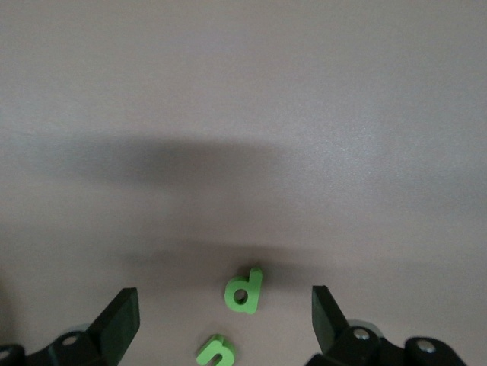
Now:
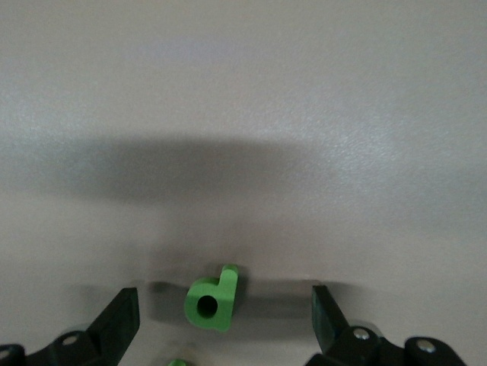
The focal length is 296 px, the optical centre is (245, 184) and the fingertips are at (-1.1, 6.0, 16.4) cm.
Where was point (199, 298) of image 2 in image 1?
[235, 291]
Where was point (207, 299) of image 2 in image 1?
[240, 291]
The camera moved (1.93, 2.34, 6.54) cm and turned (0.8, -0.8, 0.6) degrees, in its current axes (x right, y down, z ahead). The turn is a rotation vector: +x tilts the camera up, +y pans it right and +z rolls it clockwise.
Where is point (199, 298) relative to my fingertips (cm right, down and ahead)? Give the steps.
In image 1: (235, 291)
Lens distortion: small
Without the rotation = (235, 291) rotated by (-0.8, 0.8, -0.6) degrees = (240, 296)
Parallax in x = 240 - 199 = 41 px
Pixels from centre = 240 - 245 = -5 px
Depth = (focal length * move right - pixels from centre * move ahead) / parallax = (296 * 1.93 - (-5) * 6.54) / 41 = (571.28 - (-32.7)) / 41 = 603.98 / 41 = 14.7 cm
Right of the camera = (x - centre x) * depth / focal length = (199 - 245) * 14.7 / 296 = -2.3 cm
Down from the camera = (y - centre y) * depth / focal length = (298 - 184) * 14.7 / 296 = 5.7 cm
From the fingertips = (right, down, depth) - fingertips = (-2.3, 5.7, 14.7) - (-1.1, 6.0, 16.4) = (-1.2, -0.3, -1.7) cm
Between the fingers? yes
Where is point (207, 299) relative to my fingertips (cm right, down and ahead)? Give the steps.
In image 1: (240, 291)
Lens distortion: small
Without the rotation = (240, 291) rotated by (-0.8, 0.8, -0.6) degrees = (245, 296)
Parallax in x = 245 - 207 = 38 px
Pixels from centre = 245 - 245 = 0 px
Depth = (focal length * move right - pixels from centre * move ahead) / parallax = (296 * 1.93 - 0 * 6.54) / 38 = (571.28 - 0) / 38 = 571.28 / 38 = 15.0 cm
Right of the camera = (x - centre x) * depth / focal length = (207 - 245) * 15.0 / 296 = -1.9 cm
Down from the camera = (y - centre y) * depth / focal length = (299 - 184) * 15.0 / 296 = 5.8 cm
From the fingertips = (right, down, depth) - fingertips = (-1.9, 5.8, 15.0) - (-1.1, 6.0, 16.4) = (-0.8, -0.2, -1.4) cm
Between the fingers? yes
